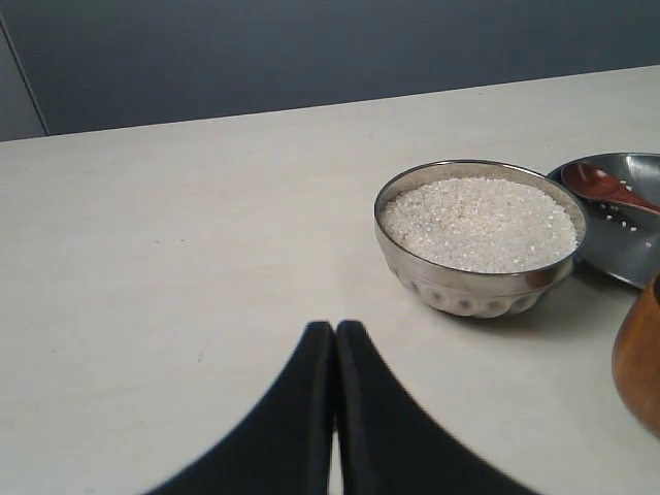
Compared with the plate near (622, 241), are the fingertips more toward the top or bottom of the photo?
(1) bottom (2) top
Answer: 1
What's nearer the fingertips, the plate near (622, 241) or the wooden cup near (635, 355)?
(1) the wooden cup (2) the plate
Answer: 1
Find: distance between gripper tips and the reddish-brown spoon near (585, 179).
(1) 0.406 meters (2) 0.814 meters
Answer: 1
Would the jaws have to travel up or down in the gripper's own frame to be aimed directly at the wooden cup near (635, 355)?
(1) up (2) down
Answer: 2
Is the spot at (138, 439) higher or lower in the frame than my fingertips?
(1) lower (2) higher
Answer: 1
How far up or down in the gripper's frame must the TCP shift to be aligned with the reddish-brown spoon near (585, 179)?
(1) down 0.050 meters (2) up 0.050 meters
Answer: 1
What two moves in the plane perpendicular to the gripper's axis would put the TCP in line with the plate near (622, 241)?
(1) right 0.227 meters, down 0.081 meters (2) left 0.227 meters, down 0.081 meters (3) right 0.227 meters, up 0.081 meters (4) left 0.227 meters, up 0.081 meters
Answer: 1
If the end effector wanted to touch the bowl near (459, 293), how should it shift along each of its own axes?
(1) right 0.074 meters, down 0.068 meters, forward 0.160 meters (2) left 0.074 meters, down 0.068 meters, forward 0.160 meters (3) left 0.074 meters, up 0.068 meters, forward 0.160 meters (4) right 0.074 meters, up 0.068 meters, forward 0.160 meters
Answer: 1
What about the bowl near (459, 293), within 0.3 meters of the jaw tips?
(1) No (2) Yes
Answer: 2
